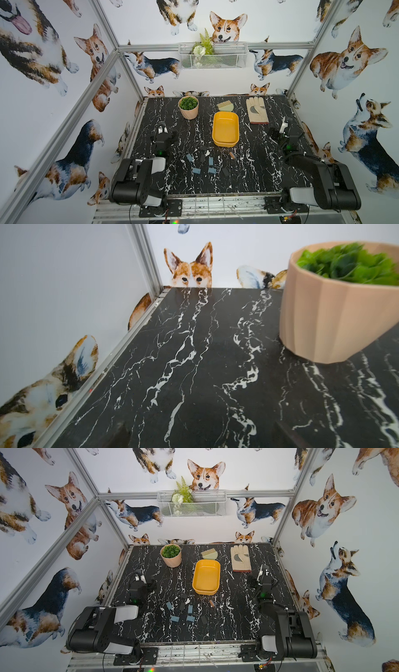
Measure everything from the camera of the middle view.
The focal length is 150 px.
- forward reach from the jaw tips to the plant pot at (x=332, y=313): 4 in
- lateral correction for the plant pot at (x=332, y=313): right
